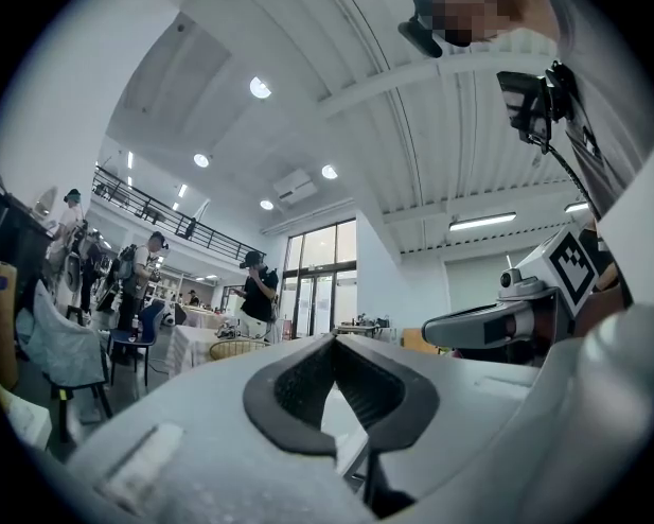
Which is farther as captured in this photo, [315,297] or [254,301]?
[315,297]

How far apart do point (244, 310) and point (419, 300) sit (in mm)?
3770

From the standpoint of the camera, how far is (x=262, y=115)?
3.329 metres

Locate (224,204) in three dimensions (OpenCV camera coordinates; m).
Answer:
(-4.407, -2.434, 5.928)

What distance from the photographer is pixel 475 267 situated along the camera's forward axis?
310.7cm

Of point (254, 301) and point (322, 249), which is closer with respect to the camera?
point (254, 301)

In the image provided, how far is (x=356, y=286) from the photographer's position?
15.939 ft

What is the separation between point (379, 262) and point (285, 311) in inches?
155.34

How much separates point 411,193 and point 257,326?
2576 mm

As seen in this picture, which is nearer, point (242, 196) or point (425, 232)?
point (425, 232)

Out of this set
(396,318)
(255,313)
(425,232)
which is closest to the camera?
(255,313)

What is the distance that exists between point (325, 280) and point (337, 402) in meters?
4.849

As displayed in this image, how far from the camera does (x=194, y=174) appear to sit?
182.42 inches

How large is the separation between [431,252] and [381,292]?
5.612 ft

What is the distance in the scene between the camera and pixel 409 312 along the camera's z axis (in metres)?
3.605

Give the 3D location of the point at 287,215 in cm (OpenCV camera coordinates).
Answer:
(-172.2, -201.2, 670.7)

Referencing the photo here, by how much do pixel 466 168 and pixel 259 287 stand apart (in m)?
2.853

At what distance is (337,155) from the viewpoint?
4.531 feet

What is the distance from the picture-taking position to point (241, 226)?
651.8 cm

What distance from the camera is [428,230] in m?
2.889

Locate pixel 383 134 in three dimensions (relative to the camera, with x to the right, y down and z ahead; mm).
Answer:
(558, -1285, 1280)

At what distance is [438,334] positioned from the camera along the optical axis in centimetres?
12.7

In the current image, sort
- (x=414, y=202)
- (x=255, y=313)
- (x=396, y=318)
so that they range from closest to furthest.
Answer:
(x=255, y=313) → (x=414, y=202) → (x=396, y=318)
